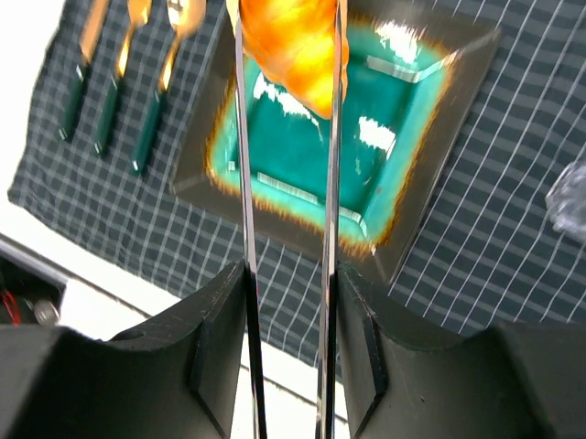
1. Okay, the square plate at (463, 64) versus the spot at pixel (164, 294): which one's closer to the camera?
The square plate at (463, 64)
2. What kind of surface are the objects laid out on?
A dark cloth with a white grid
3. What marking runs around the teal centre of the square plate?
A rusty orange-brown band runs around the teal centre.
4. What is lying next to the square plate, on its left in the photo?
Three utensils with dark green handles
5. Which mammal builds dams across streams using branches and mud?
The beaver
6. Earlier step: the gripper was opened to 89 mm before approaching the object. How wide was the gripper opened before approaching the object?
The gripper was opened to 89 mm.
